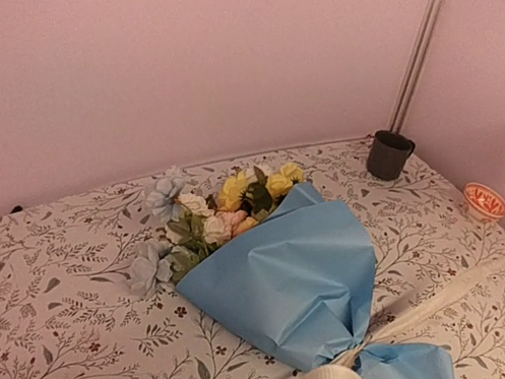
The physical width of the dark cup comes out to 3.1in.
